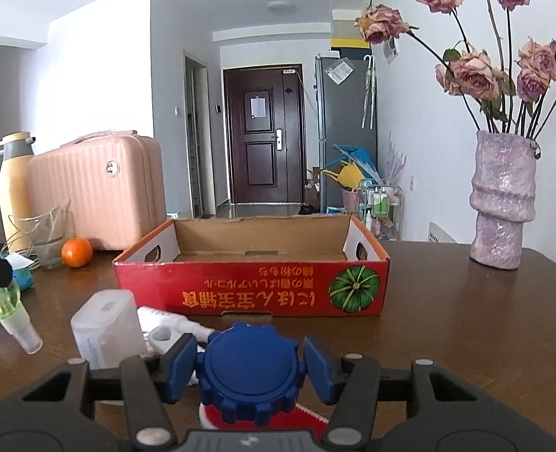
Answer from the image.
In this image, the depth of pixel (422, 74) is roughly 149.9 cm.
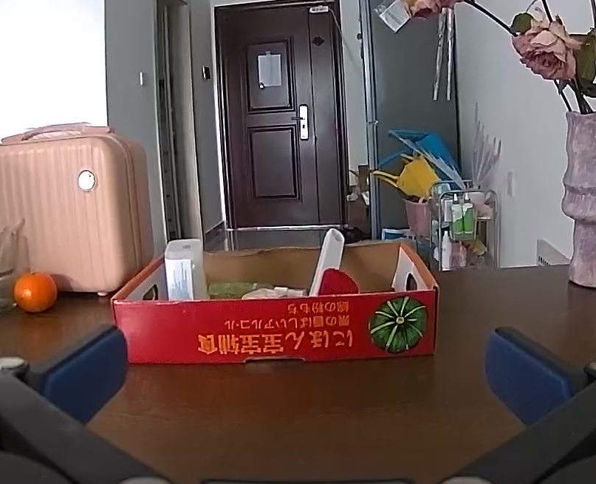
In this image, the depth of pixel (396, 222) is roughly 330.7 cm.
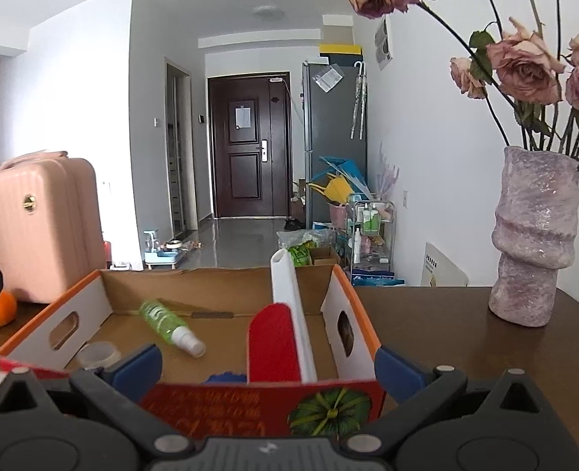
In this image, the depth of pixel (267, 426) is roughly 20.3 cm.
